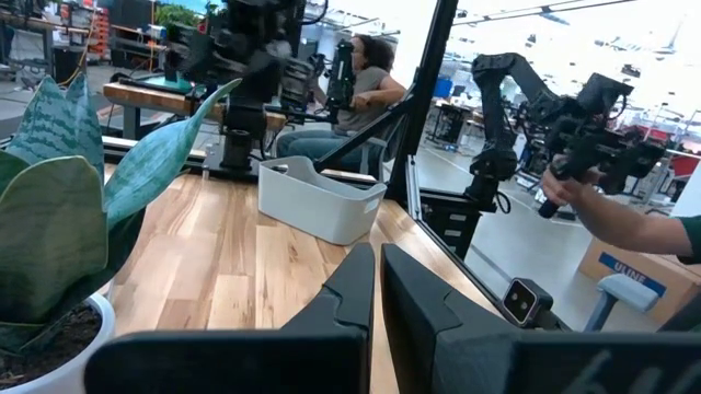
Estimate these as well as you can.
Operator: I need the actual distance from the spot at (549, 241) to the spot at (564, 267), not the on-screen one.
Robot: 60.1 centimetres
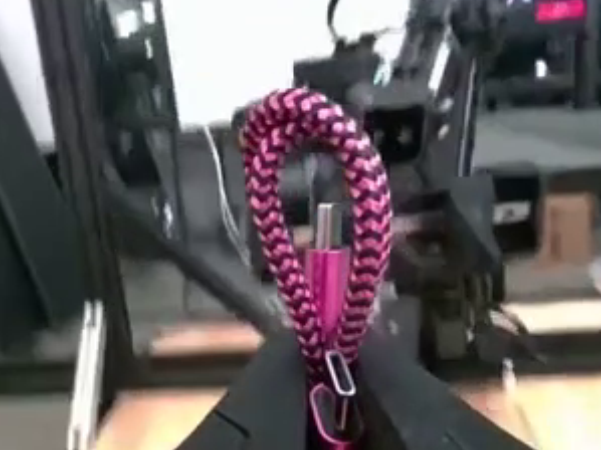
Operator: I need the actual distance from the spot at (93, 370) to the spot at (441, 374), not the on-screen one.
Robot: 36.0 centimetres
